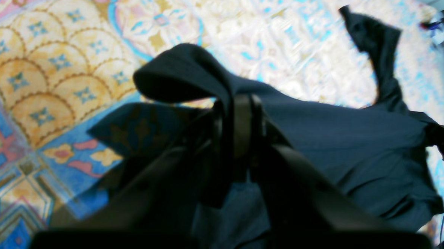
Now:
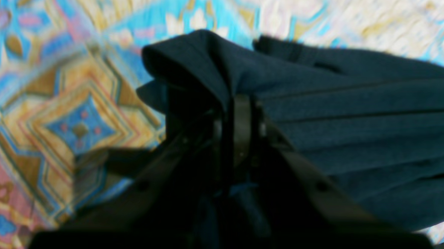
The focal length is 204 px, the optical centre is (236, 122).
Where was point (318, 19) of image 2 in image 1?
hidden
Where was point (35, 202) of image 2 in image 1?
out of view
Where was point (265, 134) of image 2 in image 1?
on the gripper
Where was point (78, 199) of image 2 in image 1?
out of view
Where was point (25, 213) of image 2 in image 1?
out of view
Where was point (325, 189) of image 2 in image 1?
on the gripper
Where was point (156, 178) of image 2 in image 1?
on the gripper
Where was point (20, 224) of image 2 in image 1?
out of view
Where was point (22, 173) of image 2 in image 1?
out of view
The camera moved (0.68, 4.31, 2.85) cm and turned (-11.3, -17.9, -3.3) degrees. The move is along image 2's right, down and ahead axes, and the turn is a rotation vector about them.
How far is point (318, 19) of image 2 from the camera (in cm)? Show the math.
Match in image 1: hidden, so can't triangulate
Depth by eye: about 18.0 cm
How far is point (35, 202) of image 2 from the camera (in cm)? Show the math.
Match in image 1: out of view, so can't triangulate
Depth by eye: about 12.1 cm
